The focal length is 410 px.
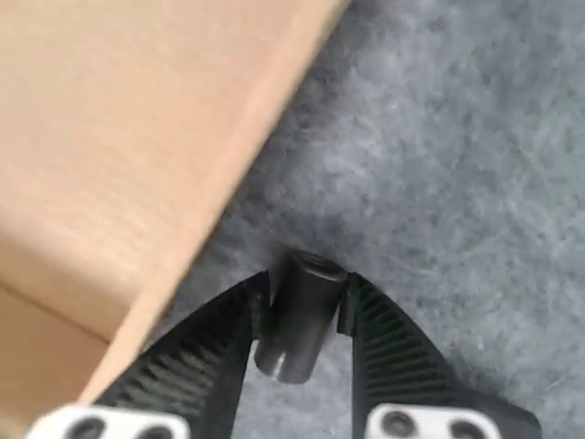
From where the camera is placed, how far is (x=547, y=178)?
0.407 ft

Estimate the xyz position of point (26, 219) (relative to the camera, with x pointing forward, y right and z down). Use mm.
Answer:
(136, -85, 1)

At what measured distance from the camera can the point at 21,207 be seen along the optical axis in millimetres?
135

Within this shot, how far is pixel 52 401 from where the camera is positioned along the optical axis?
124 mm

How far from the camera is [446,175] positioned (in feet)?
0.408

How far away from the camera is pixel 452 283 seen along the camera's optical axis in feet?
0.422

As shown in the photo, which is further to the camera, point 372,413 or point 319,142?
point 319,142

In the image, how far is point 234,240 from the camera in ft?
0.433

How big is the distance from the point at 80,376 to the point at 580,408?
0.537 ft

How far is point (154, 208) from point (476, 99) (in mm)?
104

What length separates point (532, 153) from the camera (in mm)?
123

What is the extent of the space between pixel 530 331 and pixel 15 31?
0.185 meters

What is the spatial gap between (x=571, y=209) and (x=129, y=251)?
0.457 ft

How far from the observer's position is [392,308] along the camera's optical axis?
107mm

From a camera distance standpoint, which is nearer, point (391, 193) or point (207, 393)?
point (207, 393)

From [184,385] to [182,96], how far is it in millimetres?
85

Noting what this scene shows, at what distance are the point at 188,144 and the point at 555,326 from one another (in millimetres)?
129

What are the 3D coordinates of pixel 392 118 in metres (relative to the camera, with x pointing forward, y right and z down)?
(0.123, 0.031, -0.029)

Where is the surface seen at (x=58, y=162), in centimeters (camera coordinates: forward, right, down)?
(13.3, -7.3, -1.7)

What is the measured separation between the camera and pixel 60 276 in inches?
5.46
